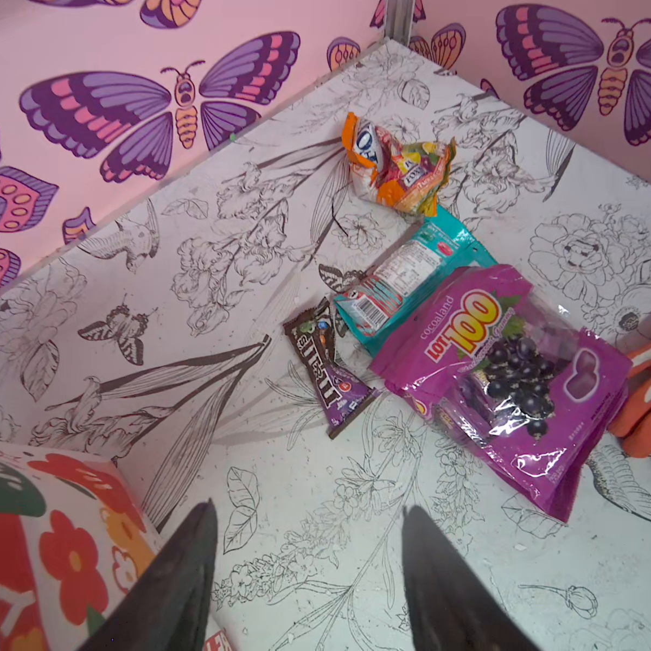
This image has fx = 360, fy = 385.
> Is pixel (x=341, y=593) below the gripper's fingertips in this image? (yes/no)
yes
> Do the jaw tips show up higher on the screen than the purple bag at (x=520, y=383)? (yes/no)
no
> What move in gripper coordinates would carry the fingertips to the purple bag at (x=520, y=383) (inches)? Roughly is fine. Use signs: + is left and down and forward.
-6, 3, 7
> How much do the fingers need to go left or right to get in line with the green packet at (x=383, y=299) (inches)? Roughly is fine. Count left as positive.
-3
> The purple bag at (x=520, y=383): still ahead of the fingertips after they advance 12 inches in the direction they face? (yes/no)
no
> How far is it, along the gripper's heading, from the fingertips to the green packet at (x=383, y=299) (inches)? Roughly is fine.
11
